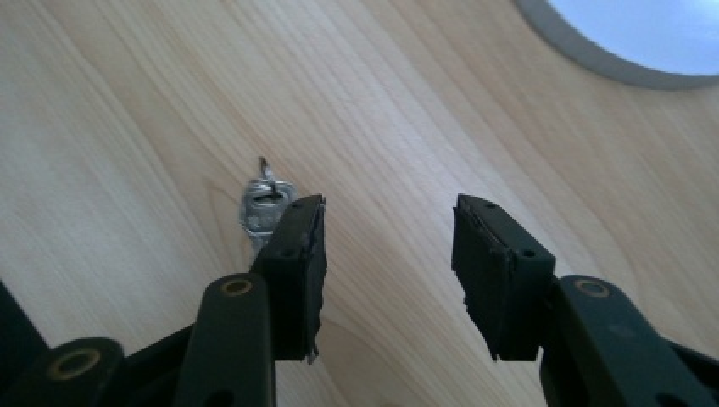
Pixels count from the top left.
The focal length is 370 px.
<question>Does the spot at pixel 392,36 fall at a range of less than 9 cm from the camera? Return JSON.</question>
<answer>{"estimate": false}</answer>
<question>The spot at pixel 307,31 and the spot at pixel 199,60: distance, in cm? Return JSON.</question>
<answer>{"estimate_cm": 5.3}</answer>
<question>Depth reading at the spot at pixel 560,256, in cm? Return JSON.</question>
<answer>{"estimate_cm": 17.2}</answer>
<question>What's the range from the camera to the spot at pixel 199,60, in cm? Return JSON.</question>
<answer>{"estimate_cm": 17.4}</answer>
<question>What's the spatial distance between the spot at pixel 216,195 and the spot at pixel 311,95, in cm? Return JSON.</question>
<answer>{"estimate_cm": 6.4}</answer>
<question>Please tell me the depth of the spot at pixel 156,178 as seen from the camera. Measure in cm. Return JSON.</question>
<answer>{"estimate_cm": 17.0}</answer>
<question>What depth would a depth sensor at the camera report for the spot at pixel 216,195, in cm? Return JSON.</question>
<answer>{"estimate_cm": 17.0}</answer>
